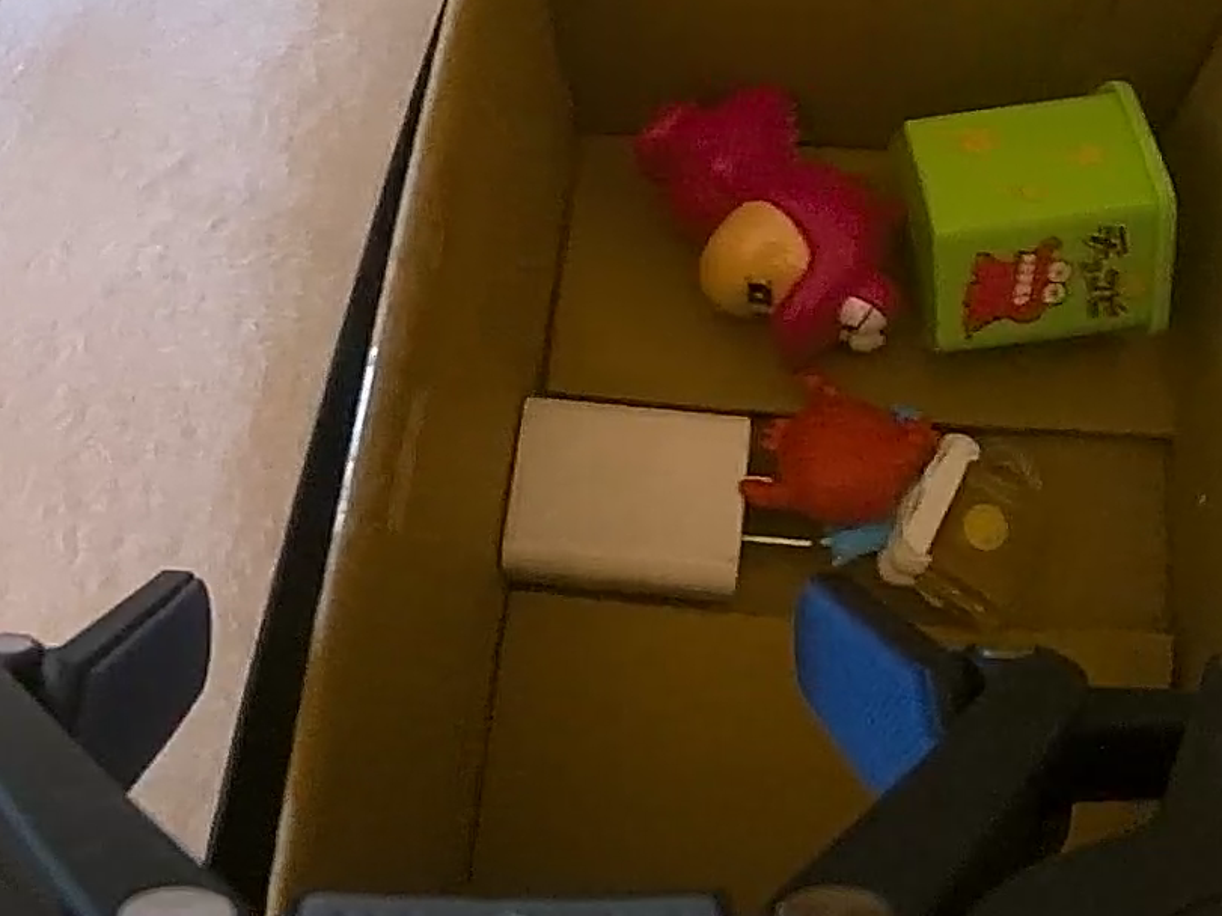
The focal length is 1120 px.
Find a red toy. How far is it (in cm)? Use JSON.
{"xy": [790, 232], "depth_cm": 21.3}
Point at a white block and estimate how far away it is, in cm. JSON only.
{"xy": [623, 497], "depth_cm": 21.5}
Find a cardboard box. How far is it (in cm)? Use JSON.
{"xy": [488, 741], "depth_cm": 21.5}
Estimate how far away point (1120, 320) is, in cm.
19.7
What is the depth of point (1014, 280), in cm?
19.5
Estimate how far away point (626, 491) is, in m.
0.216
